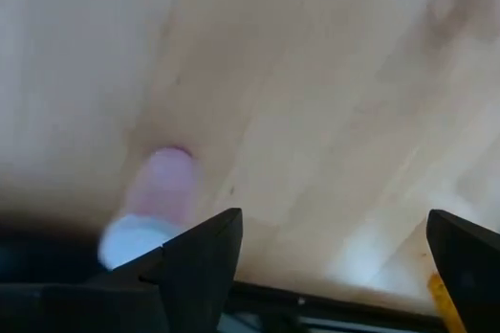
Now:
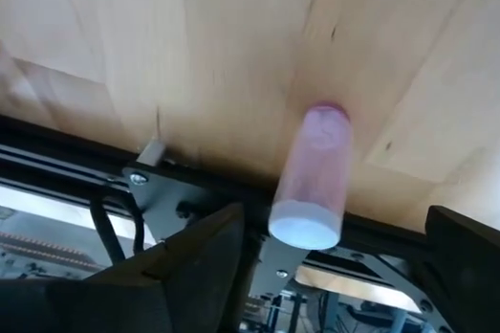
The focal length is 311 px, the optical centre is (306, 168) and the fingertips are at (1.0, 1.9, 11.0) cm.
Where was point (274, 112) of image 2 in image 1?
[115, 157]
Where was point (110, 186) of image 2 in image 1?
out of view
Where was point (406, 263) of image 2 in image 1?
[259, 317]
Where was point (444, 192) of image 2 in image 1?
[285, 236]
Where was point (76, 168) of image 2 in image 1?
out of view
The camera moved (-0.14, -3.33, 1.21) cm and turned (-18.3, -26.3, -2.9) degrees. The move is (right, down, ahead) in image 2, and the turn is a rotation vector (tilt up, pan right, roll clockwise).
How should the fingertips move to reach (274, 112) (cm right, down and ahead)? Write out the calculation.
Same point in image 1: (115, 157)
Lens distortion: small
Without the rotation = (115, 157) rotated by (18.3, 26.3, 2.9) degrees = (275, 55)
Shift in y = 55 - 112 = -57 px
Pixels from centre = 55 - 168 = -113 px
Depth = (focal length * move down - pixels from centre * move ahead) / shift = (311 * (-3.33) - (-113) * 1.21) / (-57) = (-1035.63 - (-136.73)) / (-57) = -898.9 / (-57) = 15.8 cm
Right of the camera = (x - centre x) * depth / focal length = (274 - 306) * 15.8 / 311 = -1.6 cm
Down from the camera = (y - centre y) * depth / focal length = (112 - 168) * 15.8 / 311 = -2.8 cm
From the fingertips = (right, down, depth) - fingertips = (-1.6, -2.8, 15.8) - (1.0, 1.9, 11.0) = (-2.6, -4.7, 4.8) cm
Would closing now pinch that exact spot? no
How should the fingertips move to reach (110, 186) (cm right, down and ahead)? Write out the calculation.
Same point in image 1: out of view, so can't triangulate
Depth: about 21.5 cm
Right of the camera: about -13.7 cm
Down from the camera: about 1.3 cm
From the fingertips = (right, down, depth) - fingertips = (-13.7, 1.3, 21.5) - (1.0, 1.9, 11.0) = (-14.7, -0.6, 10.5) cm
Would closing now pinch that exact spot? no
